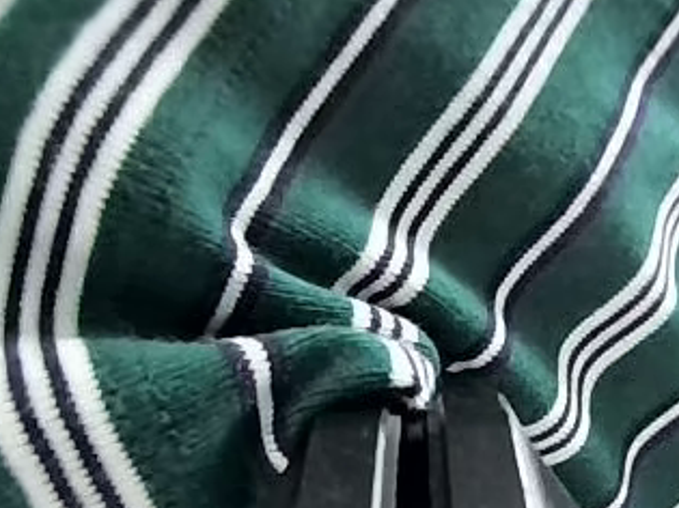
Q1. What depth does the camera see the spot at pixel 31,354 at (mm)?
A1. About 81 mm.

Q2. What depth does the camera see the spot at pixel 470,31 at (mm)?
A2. About 93 mm.

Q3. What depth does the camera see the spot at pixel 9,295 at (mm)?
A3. About 84 mm.

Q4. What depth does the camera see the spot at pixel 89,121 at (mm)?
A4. About 84 mm.

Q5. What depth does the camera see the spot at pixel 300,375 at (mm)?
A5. About 77 mm.

